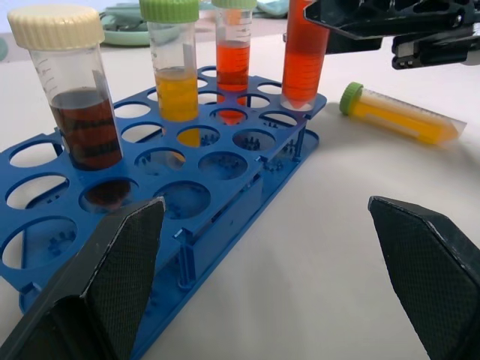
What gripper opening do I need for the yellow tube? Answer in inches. 1.3
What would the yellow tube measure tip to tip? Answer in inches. 4.5
